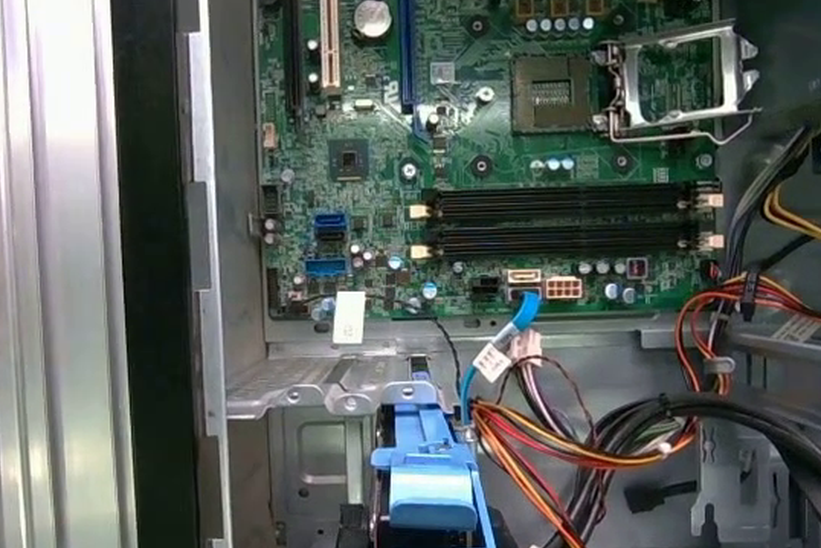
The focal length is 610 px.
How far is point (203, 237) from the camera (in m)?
0.181
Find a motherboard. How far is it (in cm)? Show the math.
Pixel: (357, 154)
Endpoints: (258, 122), (710, 117)
Size in pixels = √((710 - 258)² + (122 - 117)²) = 452 px
Real size ≈ 23.6 cm
Depth = focal length × real size / size in pixels = 610 × 23.6 / 452 = 31.8 cm
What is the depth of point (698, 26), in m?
0.302
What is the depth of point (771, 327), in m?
0.291
